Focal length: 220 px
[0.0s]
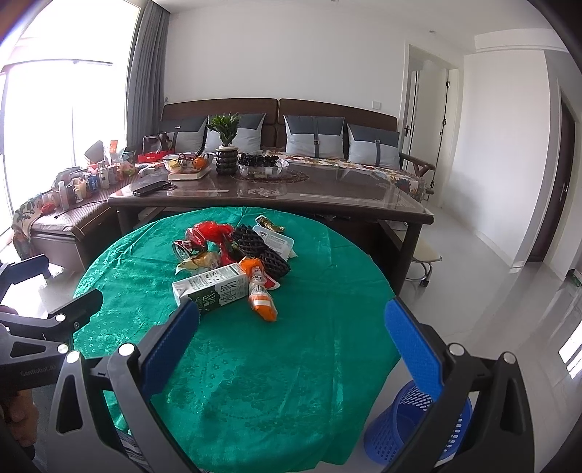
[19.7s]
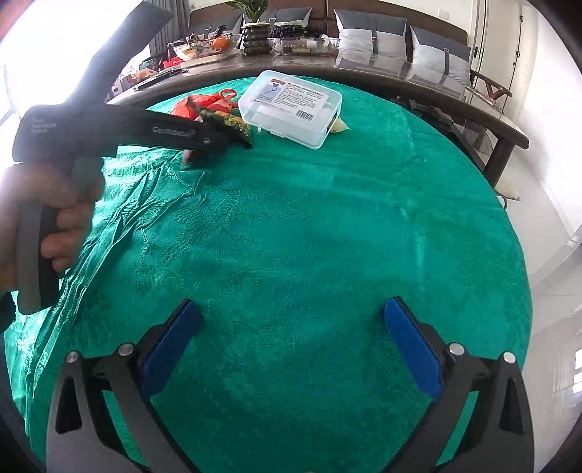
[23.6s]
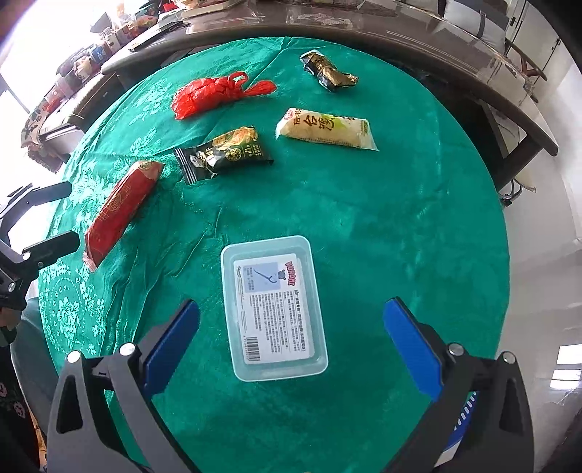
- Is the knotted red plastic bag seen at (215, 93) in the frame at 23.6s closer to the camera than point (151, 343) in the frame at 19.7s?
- no
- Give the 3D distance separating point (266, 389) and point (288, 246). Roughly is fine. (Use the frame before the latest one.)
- 8 centimeters
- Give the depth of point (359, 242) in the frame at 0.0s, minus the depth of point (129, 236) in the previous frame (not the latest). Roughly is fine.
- 100 centimeters
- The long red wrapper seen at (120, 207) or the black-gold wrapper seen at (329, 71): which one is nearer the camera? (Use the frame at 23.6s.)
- the long red wrapper
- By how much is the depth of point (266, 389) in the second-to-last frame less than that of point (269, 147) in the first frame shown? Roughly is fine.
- 201 centimeters
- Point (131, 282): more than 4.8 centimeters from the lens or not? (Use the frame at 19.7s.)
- yes
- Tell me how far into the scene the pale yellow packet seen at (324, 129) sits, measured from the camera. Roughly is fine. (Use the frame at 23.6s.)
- 19 centimeters
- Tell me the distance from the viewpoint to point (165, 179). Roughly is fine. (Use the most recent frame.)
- 20 centimeters
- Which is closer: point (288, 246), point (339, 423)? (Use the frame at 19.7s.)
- point (339, 423)
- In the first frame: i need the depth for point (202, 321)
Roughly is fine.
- 31 centimeters
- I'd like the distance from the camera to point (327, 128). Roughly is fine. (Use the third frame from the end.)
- 193 centimeters
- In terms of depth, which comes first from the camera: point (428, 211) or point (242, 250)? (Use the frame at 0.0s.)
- point (242, 250)
